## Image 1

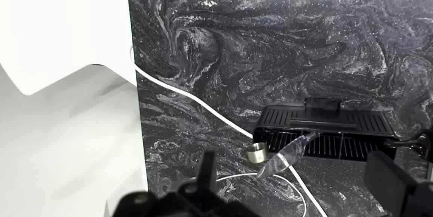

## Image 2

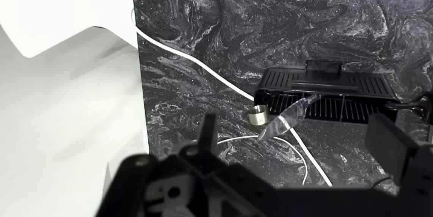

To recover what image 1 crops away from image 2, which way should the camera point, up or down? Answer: down
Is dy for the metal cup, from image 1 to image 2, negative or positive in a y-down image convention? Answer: negative
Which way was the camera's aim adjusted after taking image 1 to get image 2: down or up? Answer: down
